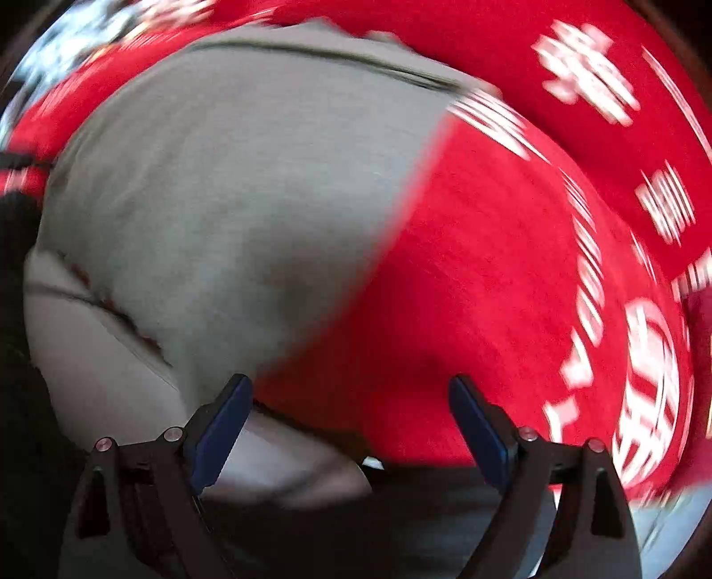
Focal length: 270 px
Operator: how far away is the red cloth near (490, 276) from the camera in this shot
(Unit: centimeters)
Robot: 15.7 cm
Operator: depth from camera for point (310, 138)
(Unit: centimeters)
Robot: 16.4 cm
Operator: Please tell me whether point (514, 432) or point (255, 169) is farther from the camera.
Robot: point (255, 169)
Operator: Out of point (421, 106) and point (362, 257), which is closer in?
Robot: point (362, 257)
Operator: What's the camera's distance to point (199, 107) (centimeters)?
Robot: 16.2 cm
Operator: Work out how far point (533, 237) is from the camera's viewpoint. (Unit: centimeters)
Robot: 17.8 cm
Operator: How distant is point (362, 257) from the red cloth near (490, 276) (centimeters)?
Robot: 8.3 cm
